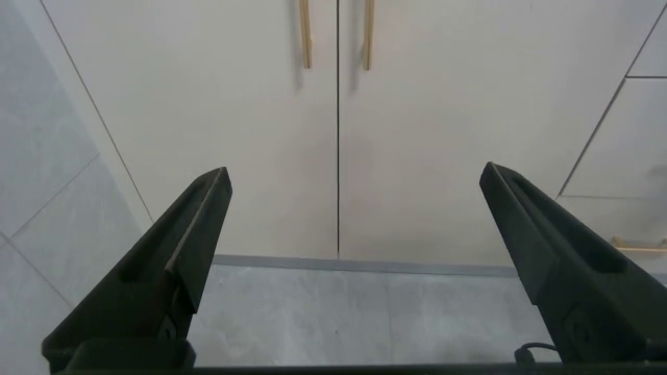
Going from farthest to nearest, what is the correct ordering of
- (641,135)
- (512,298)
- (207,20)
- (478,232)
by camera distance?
1. (512,298)
2. (478,232)
3. (641,135)
4. (207,20)

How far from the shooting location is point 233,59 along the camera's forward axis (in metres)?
0.459

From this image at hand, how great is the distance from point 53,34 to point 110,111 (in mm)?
119

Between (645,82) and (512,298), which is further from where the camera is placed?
(512,298)

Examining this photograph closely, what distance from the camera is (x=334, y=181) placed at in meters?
0.592

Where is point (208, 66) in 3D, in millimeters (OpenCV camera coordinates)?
(-175, -176, 465)

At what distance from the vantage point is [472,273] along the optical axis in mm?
810

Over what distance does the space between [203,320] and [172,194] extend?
0.306 meters

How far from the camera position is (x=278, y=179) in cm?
59.2

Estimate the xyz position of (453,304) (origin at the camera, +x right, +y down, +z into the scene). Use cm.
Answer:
(28.2, 26.5, 77.0)

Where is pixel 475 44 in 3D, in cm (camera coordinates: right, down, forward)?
(18.9, -19.5, 43.6)

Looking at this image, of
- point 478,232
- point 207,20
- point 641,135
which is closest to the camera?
point 207,20

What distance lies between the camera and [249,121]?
0.519m

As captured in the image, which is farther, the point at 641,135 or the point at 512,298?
the point at 512,298

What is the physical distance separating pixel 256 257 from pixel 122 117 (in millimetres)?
377

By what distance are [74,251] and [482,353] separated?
79.3 centimetres

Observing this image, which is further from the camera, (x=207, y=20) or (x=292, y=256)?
(x=292, y=256)

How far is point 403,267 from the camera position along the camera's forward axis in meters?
0.766

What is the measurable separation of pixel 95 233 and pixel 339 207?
0.432 meters

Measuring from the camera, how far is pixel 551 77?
0.461 m

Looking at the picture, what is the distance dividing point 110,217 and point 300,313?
43.1 cm

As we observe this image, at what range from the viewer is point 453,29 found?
426mm

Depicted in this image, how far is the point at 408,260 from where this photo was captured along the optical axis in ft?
2.378
